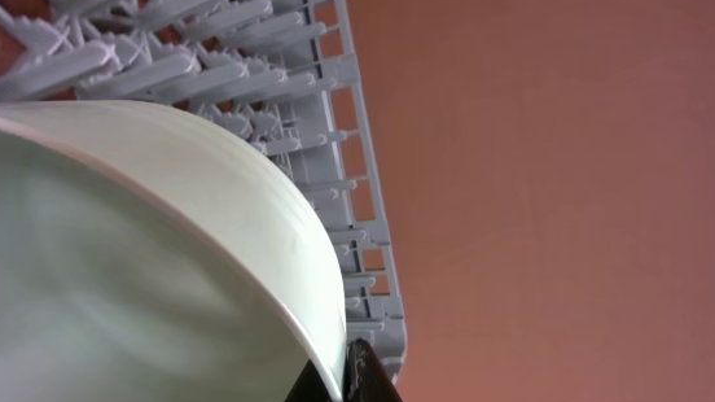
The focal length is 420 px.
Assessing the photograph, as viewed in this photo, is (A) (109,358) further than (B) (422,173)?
No

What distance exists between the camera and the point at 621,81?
48.7 centimetres

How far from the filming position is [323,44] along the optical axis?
46.8 cm

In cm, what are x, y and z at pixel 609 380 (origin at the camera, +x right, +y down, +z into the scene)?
(31.6, 22.5, 53.3)

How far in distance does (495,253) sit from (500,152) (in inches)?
5.15

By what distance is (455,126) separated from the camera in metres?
0.548

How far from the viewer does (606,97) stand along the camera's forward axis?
494 millimetres

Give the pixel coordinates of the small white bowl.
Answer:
(127, 270)

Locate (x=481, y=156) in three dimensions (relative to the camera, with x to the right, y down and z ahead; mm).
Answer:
(158, -57, 544)

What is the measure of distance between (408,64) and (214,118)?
0.973 feet

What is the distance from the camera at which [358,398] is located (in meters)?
0.066

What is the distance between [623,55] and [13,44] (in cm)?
55.8

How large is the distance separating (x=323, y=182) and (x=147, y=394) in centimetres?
36.2

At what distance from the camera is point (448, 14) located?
0.533 meters

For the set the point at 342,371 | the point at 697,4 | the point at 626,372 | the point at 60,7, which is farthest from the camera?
the point at 626,372

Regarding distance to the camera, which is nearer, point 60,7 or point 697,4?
point 60,7

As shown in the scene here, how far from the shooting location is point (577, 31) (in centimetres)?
49.3

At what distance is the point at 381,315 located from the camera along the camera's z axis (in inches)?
20.40
